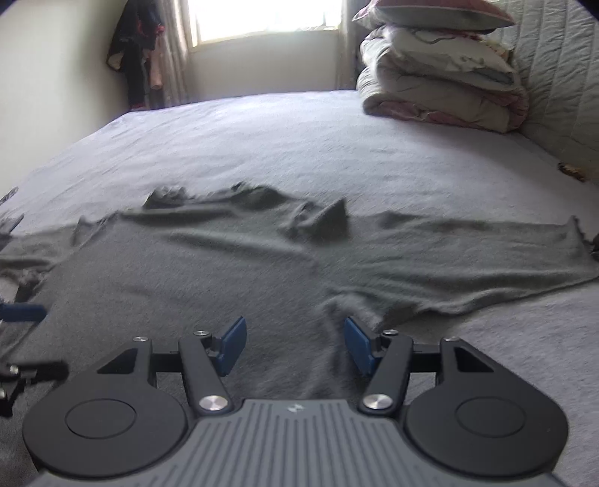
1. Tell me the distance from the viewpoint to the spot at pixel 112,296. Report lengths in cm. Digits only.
21.0
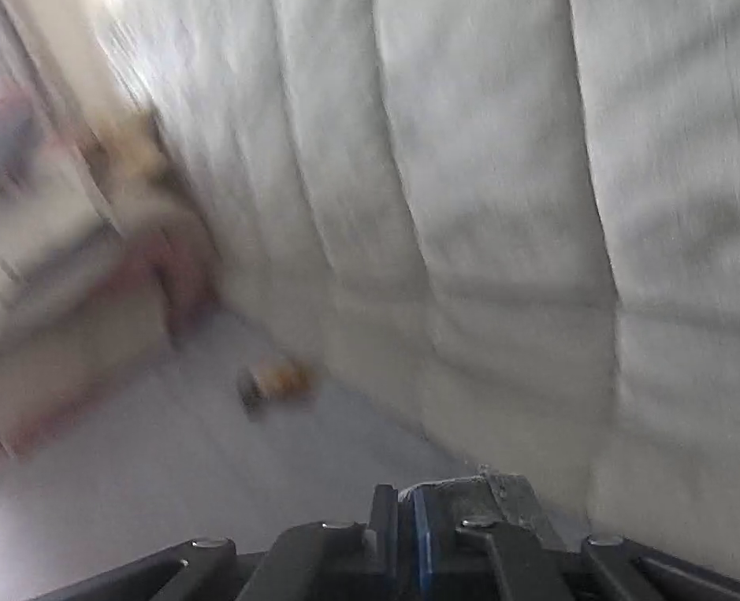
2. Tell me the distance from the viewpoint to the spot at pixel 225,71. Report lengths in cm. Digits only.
53.9
